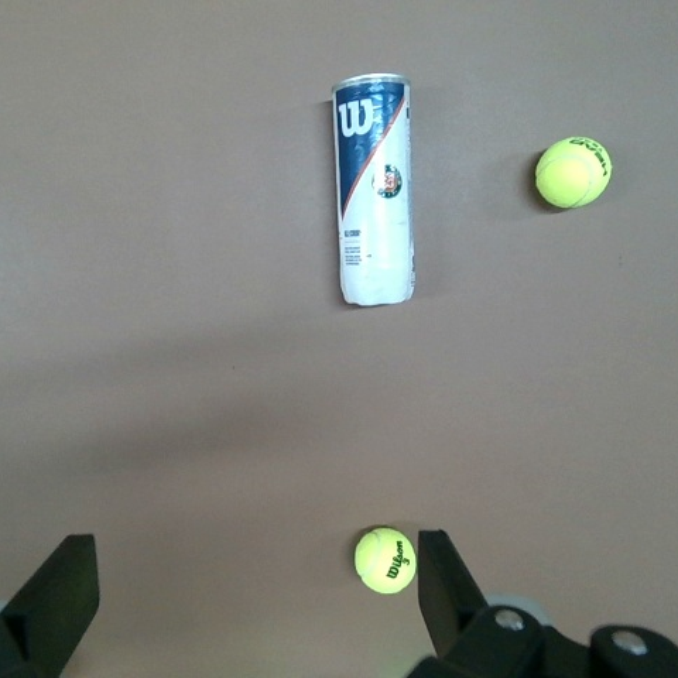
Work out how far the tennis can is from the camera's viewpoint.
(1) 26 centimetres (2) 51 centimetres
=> 2
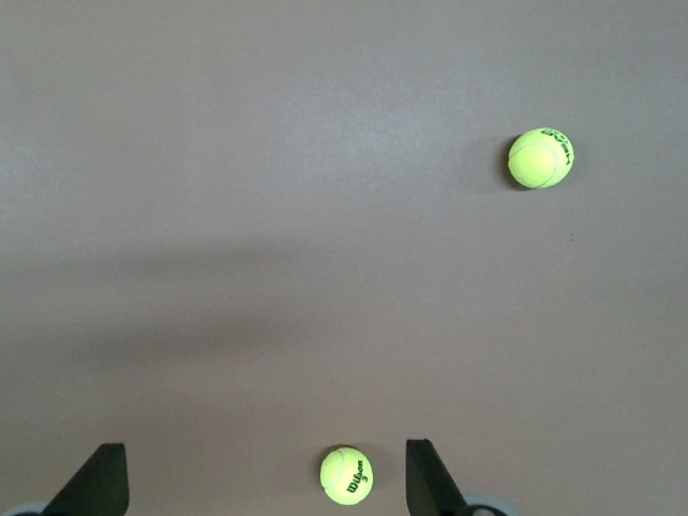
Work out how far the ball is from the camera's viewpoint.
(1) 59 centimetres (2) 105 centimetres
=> 1
